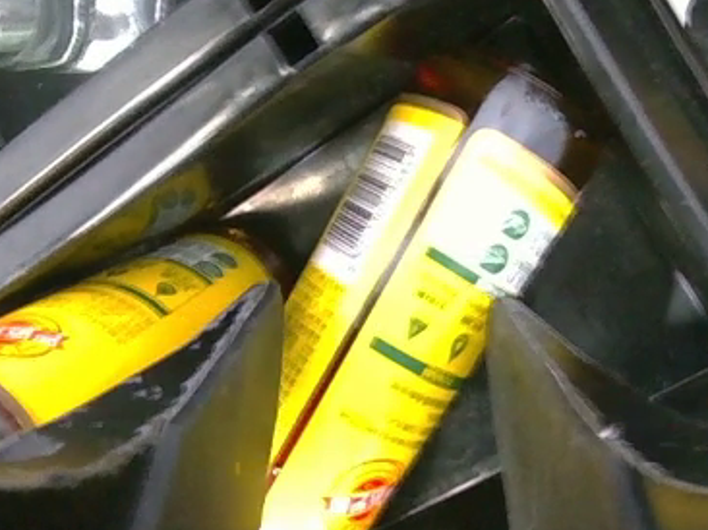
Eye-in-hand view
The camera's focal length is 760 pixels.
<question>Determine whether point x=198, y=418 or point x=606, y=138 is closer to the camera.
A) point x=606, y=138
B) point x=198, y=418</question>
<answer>B</answer>
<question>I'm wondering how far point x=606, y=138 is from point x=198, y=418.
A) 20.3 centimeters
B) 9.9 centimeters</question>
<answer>B</answer>
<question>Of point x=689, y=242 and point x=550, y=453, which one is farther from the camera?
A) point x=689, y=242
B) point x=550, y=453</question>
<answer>A</answer>
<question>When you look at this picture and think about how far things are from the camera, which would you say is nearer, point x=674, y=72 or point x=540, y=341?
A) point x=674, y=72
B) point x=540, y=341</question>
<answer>B</answer>
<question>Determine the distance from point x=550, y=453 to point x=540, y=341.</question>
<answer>2.3 centimeters</answer>
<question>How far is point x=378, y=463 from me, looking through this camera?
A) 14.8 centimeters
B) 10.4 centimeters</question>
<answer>A</answer>
